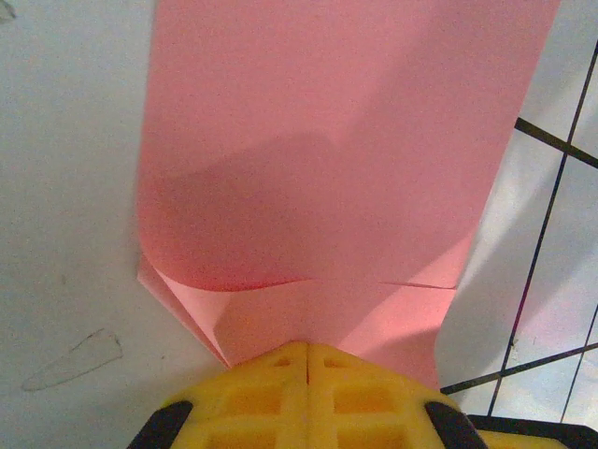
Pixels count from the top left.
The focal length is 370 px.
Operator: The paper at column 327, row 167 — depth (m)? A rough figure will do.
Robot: Somewhere near 0.09 m.
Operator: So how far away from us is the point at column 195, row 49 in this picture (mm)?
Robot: I'd estimate 64 mm.
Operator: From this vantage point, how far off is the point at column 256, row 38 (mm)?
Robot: It's 70 mm away.
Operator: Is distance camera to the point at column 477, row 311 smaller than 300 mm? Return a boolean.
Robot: True
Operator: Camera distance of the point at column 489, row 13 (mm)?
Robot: Maybe 103 mm.
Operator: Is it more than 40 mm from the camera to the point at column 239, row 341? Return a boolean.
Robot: True
